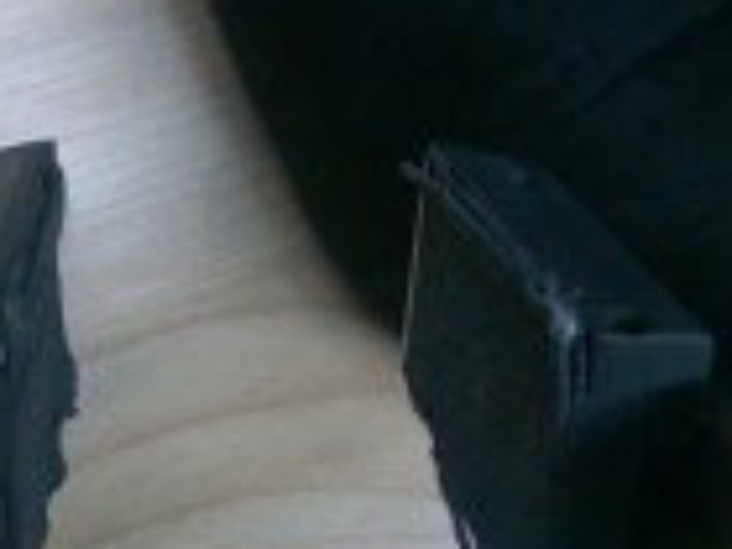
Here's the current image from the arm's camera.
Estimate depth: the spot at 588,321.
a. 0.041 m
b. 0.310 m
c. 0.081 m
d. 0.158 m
c. 0.081 m
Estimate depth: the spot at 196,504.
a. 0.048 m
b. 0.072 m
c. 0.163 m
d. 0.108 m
c. 0.163 m
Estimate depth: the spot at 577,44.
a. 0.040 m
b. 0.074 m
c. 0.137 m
c. 0.137 m
